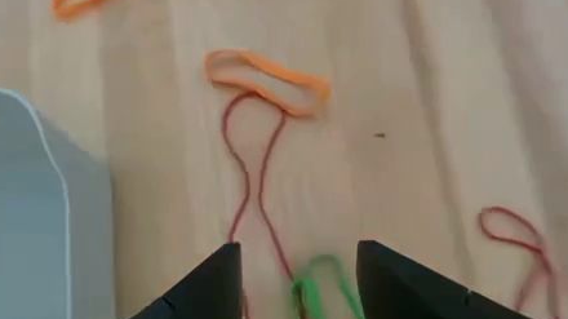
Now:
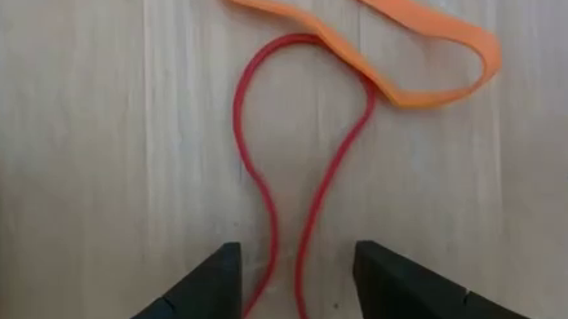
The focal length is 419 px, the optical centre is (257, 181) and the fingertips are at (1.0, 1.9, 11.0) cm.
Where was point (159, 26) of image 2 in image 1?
[187, 96]
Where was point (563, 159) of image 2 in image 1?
[370, 128]
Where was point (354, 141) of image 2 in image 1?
[279, 135]
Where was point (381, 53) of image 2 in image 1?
[283, 95]
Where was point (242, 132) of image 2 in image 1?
[227, 138]
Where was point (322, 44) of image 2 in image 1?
[258, 95]
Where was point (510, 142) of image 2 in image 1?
[346, 124]
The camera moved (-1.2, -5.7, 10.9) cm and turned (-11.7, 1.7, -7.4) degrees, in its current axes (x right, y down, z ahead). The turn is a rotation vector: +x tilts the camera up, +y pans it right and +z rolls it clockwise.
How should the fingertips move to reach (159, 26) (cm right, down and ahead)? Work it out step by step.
Match in image 1: (187, 96)
Lens distortion: small
Without the rotation = (187, 96) rotated by (11.7, -1.7, 7.4) degrees = (187, -9)
Parallax in y = -9 − 26 = -35 px
Pixels from centre = -9 − 181 = -190 px
Depth = (focal length × move down − pixels from centre × move ahead) ÷ parallax = (419 × (-5.7) − (-190) × 10.9) ÷ (-35) = (-2388.3 − (-2071)) ÷ (-35) = -317.3 ÷ (-35) = 9.1 cm
Right of the camera = (x − centre x) × depth ÷ focal length = (159 − 257) × 9.1 ÷ 419 = -2.1 cm
Down from the camera = (y − centre y) × depth ÷ focal length = (26 − 181) × 9.1 ÷ 419 = -3.4 cm
Offset = (right, down, depth) − fingertips = (-2.1, -3.4, 9.1) − (1.0, 1.9, 11.0) = (-3.1, -5.3, -1.9) cm
Between the fingers? no
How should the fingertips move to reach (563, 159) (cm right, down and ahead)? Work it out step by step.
Match in image 1: (370, 128)
Lens distortion: small
Without the rotation = (370, 128) rotated by (11.7, -1.7, 7.4) degrees = (373, 54)
Parallax in x = 373 − 563 = -190 px
Pixels from centre = 373 − 257 = 116 px
Depth = (focal length × move right − pixels from centre × move ahead) ÷ parallax = (419 × (-1.2) − 116 × 10.9) ÷ (-190) = (-502.8 − 1264.4) ÷ (-190) = -1767.2 ÷ (-190) = 9.3 cm
Right of the camera = (x − centre x) × depth ÷ focal length = (563 − 257) × 9.3 ÷ 419 = 6.8 cm
Down from the camera = (y − centre y) × depth ÷ focal length = (159 − 181) × 9.3 ÷ 419 = -0.5 cm
Offset = (right, down, depth) − fingertips = (6.8, -0.5, 9.3) − (1.0, 1.9, 11.0) = (5.8, -2.4, -1.7) cm
Between the fingers? no
